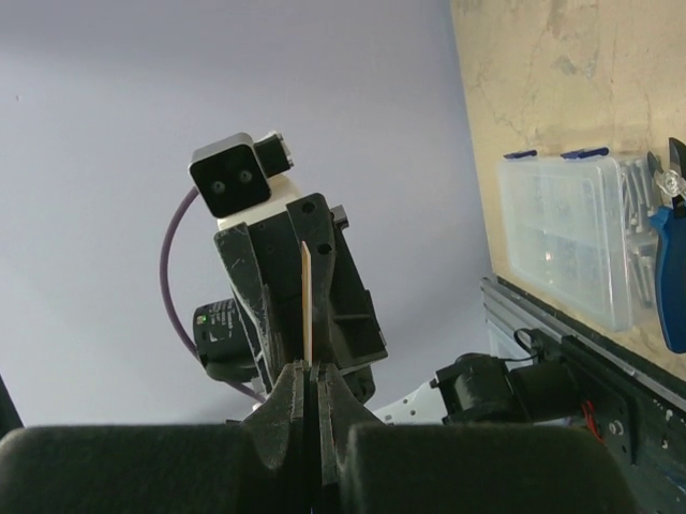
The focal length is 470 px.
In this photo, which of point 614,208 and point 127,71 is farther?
point 127,71

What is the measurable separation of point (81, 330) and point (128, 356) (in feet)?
0.290

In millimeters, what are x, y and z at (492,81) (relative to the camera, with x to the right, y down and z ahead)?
(190, -223, 604)

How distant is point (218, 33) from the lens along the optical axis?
0.711 meters

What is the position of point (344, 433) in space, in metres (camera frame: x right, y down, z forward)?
(0.000, 0.031, 0.081)

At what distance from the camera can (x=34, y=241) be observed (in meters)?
0.735

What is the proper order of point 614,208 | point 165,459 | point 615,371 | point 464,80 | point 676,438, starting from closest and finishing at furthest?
point 165,459 → point 614,208 → point 676,438 → point 615,371 → point 464,80

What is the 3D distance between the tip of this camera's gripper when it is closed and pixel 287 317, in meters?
0.097

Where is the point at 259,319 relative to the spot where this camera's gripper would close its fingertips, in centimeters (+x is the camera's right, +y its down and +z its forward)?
(-3.1, -0.7, 7.8)

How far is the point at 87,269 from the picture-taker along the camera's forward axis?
2.474ft

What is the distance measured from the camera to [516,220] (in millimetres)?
509

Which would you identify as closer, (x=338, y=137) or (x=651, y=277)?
(x=651, y=277)

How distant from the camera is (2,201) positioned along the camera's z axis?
0.719 meters

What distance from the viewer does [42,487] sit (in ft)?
0.099

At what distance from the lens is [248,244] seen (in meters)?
0.260

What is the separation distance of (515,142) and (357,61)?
293mm

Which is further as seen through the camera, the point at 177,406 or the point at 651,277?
the point at 177,406

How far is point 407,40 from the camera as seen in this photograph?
723 mm

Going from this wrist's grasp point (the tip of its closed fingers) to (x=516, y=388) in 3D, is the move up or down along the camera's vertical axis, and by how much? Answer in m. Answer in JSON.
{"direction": "down", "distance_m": 0.104}

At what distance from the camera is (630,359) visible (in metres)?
0.425

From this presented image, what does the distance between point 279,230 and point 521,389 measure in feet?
1.198

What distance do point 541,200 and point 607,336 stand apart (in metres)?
0.147

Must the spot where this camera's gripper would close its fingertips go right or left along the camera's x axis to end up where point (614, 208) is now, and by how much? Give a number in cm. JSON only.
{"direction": "right", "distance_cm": 20.8}

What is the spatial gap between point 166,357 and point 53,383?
203 mm

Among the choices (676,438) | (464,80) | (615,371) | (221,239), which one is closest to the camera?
(221,239)

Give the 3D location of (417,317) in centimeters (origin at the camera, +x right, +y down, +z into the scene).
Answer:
(13.0, 10.7, 82.7)

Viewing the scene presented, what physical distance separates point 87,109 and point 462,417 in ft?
2.298
